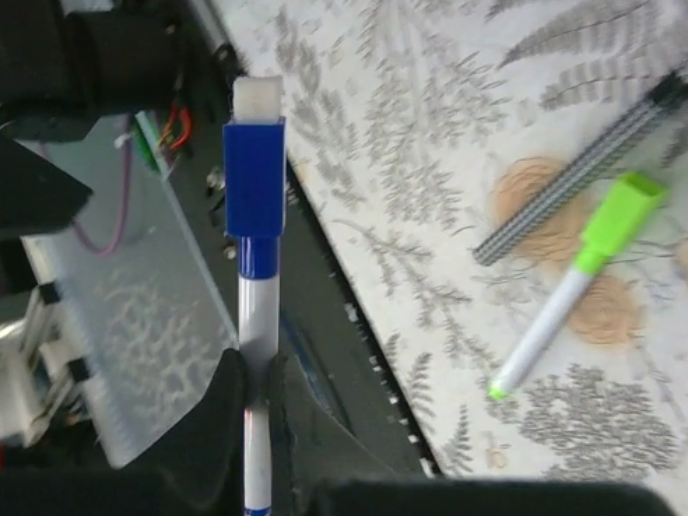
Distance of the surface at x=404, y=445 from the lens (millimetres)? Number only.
323
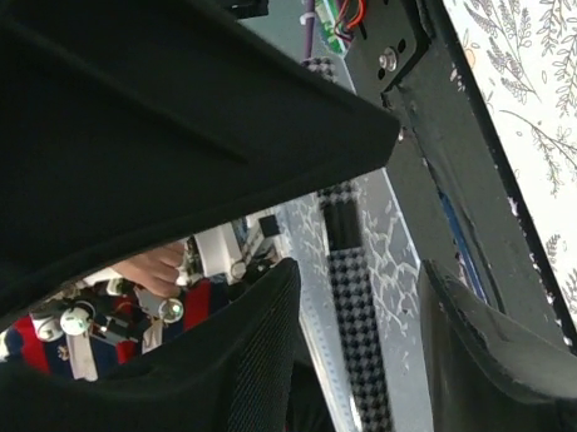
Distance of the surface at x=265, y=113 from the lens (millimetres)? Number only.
115
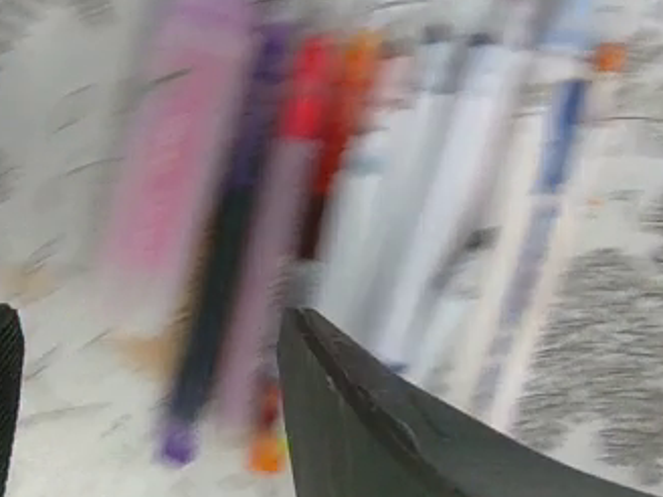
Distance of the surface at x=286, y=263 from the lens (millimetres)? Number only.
220
